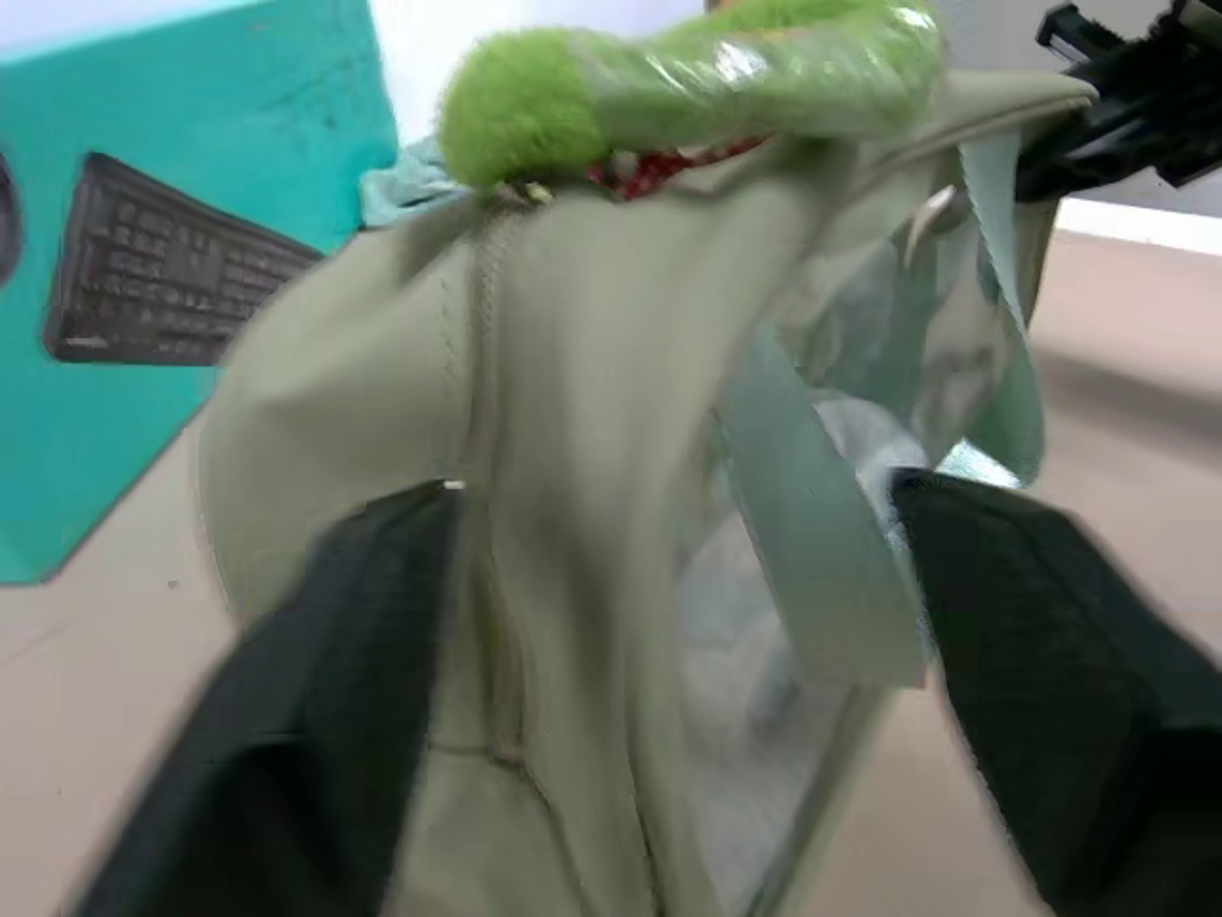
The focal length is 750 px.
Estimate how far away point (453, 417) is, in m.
0.11
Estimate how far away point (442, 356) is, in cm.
11.0
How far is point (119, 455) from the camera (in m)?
0.31
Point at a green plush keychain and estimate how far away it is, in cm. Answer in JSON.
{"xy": [545, 100], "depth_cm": 10.5}
